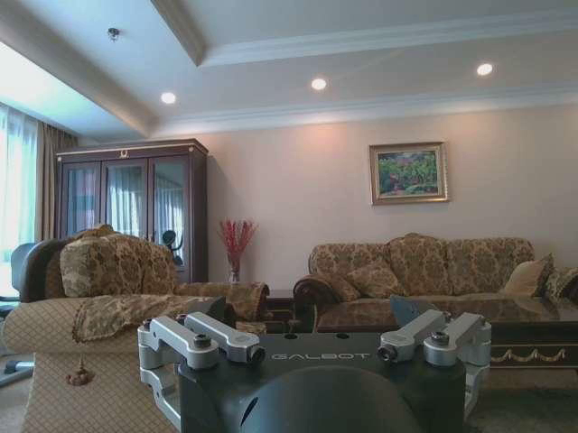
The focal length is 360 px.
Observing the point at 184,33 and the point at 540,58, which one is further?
the point at 540,58

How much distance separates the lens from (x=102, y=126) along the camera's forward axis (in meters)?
3.689

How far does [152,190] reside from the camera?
3.494 metres

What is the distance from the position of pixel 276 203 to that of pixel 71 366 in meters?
2.524

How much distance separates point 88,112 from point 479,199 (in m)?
3.875

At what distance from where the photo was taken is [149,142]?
352.7 cm

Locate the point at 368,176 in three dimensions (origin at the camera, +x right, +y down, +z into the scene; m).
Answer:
(0.817, -0.471, 3.677)

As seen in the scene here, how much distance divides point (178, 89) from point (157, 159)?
703mm

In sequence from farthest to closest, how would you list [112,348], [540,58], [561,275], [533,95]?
[533,95] > [540,58] > [561,275] > [112,348]

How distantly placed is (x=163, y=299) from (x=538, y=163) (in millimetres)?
3732

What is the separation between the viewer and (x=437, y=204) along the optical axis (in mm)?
3563

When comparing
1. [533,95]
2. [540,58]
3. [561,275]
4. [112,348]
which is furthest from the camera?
[533,95]

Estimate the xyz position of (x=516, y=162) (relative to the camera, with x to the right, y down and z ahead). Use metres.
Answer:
(2.260, -0.590, 3.517)

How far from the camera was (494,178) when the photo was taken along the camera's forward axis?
11.564 ft

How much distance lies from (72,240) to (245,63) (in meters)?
2.026

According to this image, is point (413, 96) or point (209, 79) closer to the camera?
point (209, 79)

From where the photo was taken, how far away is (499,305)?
208.1cm

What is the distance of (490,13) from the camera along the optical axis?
2630 mm

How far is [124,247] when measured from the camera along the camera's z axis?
6.094 feet

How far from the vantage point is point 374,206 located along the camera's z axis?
3.634 metres

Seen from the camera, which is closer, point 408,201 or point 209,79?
point 209,79

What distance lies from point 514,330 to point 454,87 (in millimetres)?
2783

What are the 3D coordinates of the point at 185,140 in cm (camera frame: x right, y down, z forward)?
(-102.6, -80.3, 348.5)
